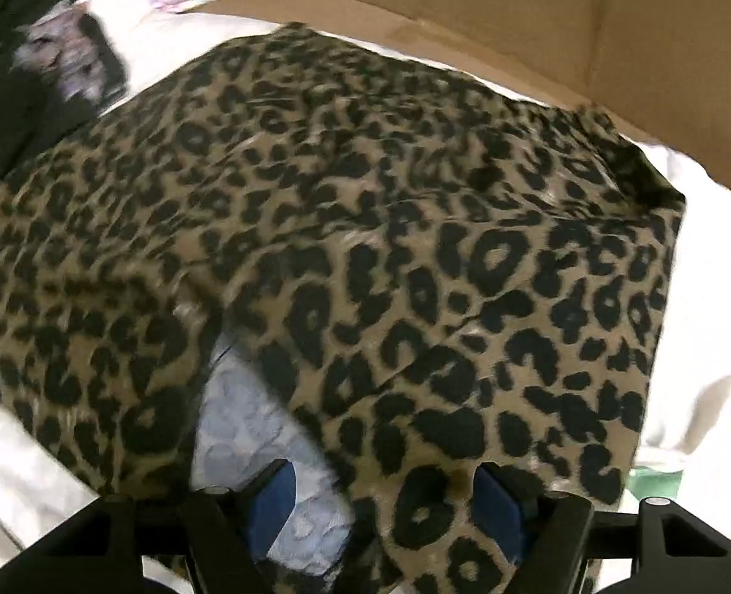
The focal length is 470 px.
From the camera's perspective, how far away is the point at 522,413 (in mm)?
172

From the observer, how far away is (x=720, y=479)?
18.8cm

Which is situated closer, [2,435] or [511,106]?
[2,435]

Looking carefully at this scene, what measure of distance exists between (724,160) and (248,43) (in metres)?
0.430

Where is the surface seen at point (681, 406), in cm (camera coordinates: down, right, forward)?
(5.6, 17.7, 21.4)

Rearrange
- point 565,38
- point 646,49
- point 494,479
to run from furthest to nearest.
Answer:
point 565,38, point 646,49, point 494,479

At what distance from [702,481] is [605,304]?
11.6 centimetres

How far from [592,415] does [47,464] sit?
0.275m

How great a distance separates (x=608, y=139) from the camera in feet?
0.997

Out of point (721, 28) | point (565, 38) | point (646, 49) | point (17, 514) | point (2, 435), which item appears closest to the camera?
point (17, 514)

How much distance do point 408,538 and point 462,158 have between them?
23.2cm

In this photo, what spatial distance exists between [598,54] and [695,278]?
0.239m

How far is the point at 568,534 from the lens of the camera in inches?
2.71

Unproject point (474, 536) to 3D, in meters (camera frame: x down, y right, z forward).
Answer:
(0.082, 0.037, 0.143)

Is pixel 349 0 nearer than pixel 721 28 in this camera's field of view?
No

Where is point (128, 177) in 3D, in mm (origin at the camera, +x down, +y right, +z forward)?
(-87, -163, 289)

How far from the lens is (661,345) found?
0.235 meters

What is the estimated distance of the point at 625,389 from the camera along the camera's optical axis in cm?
18.9

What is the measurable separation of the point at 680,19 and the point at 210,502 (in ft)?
1.431

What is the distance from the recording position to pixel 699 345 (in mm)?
232

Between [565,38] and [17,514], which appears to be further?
[565,38]

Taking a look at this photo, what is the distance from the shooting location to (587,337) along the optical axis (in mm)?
192

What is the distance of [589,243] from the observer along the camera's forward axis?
0.655ft
